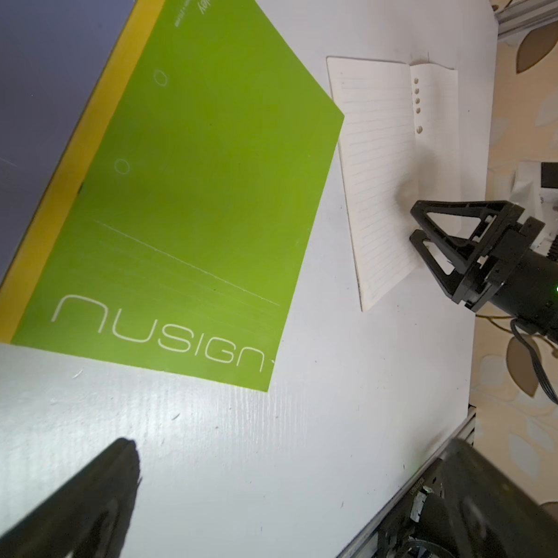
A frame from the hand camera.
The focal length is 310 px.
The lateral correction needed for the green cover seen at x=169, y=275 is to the left.
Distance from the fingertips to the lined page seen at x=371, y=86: 30.5 centimeters.
